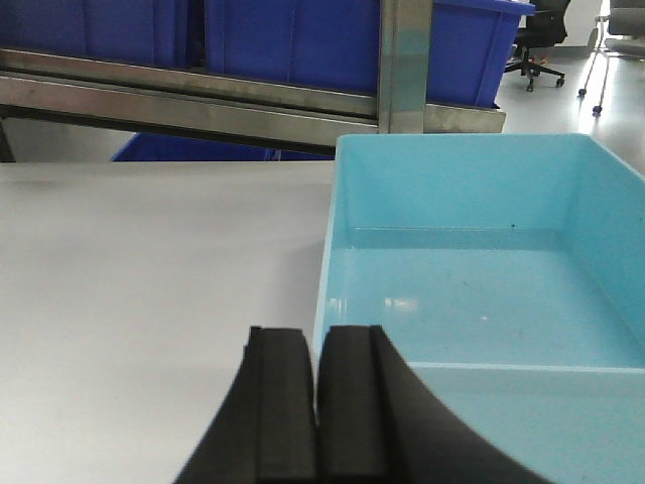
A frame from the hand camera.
Query: Which one is deeper in the image, the spot at (381, 293) or the spot at (287, 338)?
Result: the spot at (381, 293)
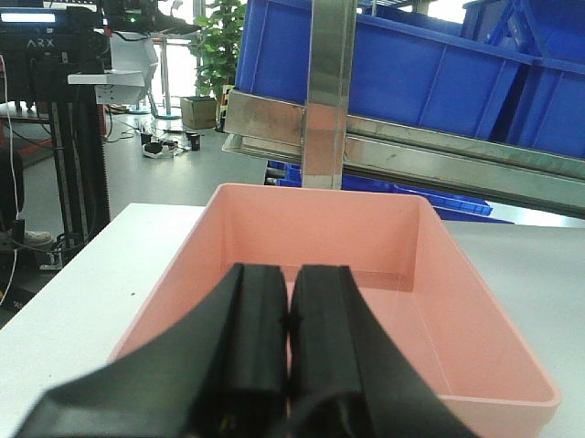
Query: Which one is deeper in the image, the spot at (342, 44) or the spot at (175, 351)?
Result: the spot at (342, 44)
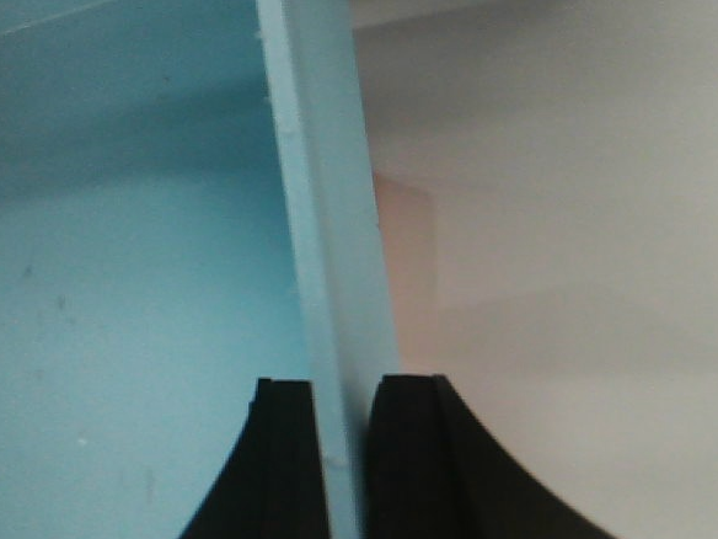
Query: Which one is deeper in the image, the spot at (176, 491) or the spot at (337, 464)?
Result: the spot at (176, 491)
